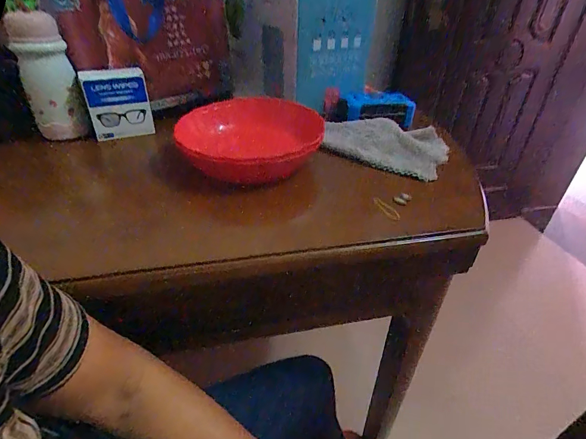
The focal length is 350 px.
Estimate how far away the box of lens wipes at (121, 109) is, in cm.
58.0
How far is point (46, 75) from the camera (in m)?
0.523
